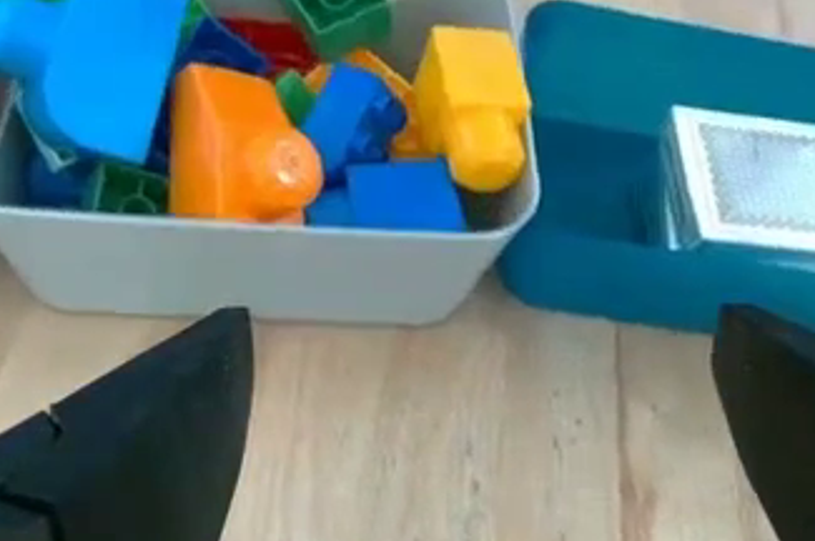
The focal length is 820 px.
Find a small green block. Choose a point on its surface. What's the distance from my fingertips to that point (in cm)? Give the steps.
Where the fingertips would meet: pixel (478, 332), depth ~ 11.0 cm
Small green block: pixel (126, 191), depth ~ 28.1 cm
Ahead = object depth - fingertip depth = 28.1 - 11.0 = 17.1 cm
Right of the fingertips ~ -10.6 cm
Down from the fingertips ~ -1.9 cm
Straight-line distance = sqrt(ahead**2 + right**2 + down**2) = sqrt(17.1**2 + (-10.6)**2 + (-1.9)**2) = 20.2 cm
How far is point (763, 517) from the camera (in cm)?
30.7
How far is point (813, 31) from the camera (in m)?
0.478
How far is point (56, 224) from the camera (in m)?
0.249
